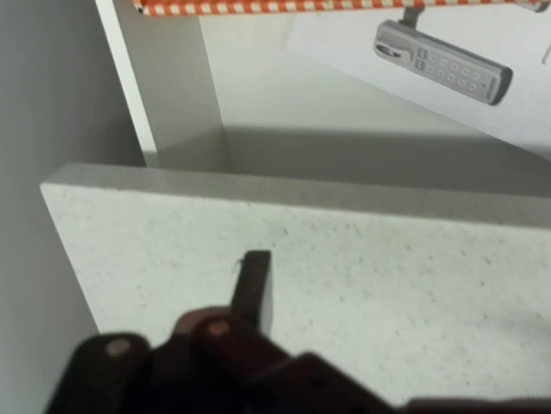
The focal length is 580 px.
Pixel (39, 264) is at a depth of 49.0 centimetres.
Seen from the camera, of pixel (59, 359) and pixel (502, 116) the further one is pixel (59, 359).
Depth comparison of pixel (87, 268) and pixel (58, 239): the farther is pixel (58, 239).
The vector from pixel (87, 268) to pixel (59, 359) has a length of 14.1 centimetres.
